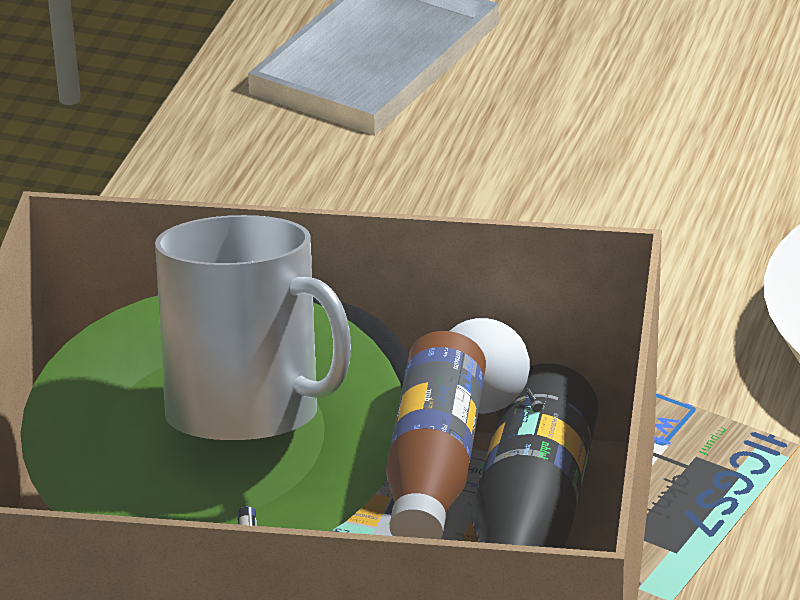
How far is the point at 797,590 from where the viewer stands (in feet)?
5.958

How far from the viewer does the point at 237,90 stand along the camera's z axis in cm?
227.3

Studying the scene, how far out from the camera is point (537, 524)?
1729 millimetres

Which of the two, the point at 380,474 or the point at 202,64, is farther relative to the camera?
the point at 202,64

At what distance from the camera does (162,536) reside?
1.625m

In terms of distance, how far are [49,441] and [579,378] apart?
33.8cm

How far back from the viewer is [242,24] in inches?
92.44

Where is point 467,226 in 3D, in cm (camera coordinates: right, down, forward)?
(4.2, -4.5, 183.8)

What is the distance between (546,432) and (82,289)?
0.324 m

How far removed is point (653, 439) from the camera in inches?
75.10

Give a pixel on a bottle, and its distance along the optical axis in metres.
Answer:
(537,461), 1.764 metres

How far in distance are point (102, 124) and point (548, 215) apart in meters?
1.790

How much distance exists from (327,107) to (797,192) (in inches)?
14.02

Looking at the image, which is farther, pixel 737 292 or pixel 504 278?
pixel 737 292

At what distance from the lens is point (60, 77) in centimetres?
386.2

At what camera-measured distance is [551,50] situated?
230.7cm

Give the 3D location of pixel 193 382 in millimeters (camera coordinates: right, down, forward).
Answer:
(-118, 47, 1711)

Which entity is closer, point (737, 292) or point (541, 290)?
point (541, 290)
